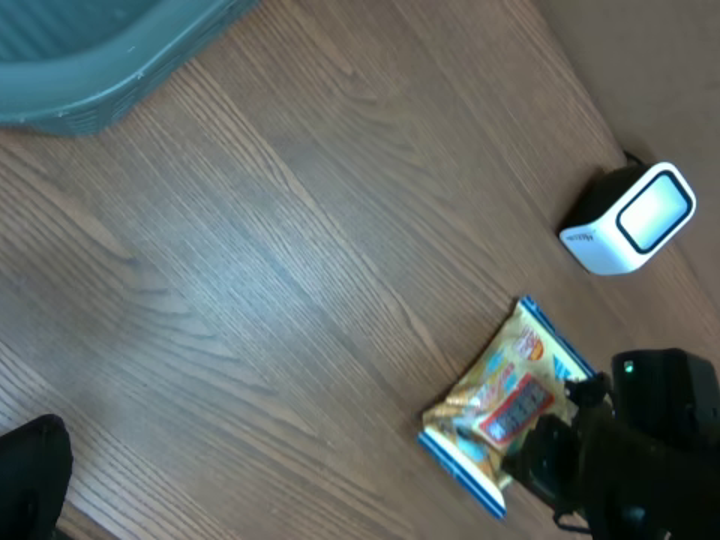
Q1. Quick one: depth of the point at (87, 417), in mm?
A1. ~394 mm

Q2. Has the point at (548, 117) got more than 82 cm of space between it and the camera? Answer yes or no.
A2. No

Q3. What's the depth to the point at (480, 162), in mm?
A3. ~571 mm

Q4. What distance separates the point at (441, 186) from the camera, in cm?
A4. ~54.8 cm

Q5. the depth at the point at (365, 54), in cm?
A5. ~50.1 cm

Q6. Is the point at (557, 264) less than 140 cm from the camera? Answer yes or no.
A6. Yes

